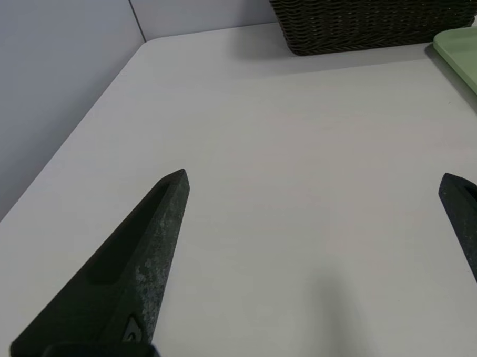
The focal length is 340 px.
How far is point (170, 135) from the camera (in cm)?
34.3
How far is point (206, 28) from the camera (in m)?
0.58
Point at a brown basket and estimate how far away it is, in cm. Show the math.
Location: (327, 25)
Edge pixels: (281, 27), (460, 27)
Span in pixels = 460 - 281 = 179 px
Real span ≈ 22.5 cm
Depth = focal length * real span / span in pixels = 340 * 22.5 / 179 = 42.7 cm
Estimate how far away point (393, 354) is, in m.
0.17
